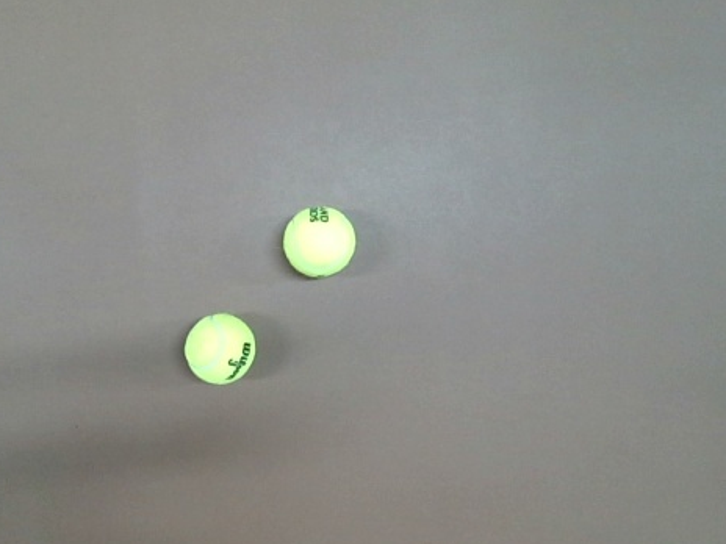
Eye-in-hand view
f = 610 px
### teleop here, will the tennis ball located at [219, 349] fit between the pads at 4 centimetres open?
No

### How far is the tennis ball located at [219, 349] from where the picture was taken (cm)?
Roughly 56.2 centimetres.

